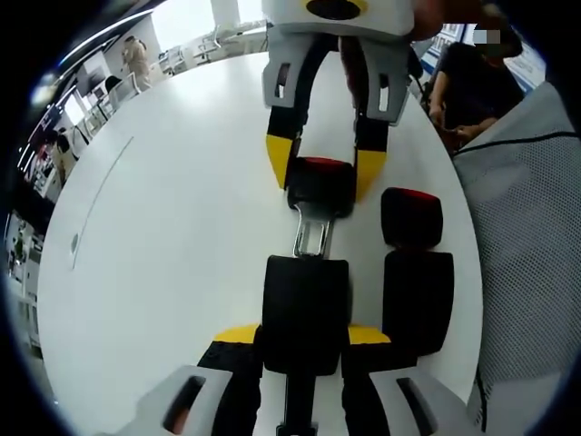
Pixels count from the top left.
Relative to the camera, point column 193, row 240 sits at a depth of 15 cm.
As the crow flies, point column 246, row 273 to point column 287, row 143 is 10 cm.
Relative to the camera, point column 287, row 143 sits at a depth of 13 cm.
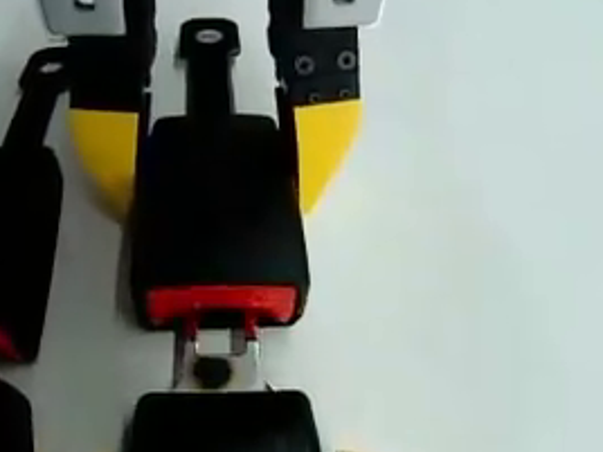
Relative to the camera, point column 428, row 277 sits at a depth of 18 cm.
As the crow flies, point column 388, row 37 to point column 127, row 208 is 19 cm.
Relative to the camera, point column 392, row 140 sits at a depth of 21 cm.
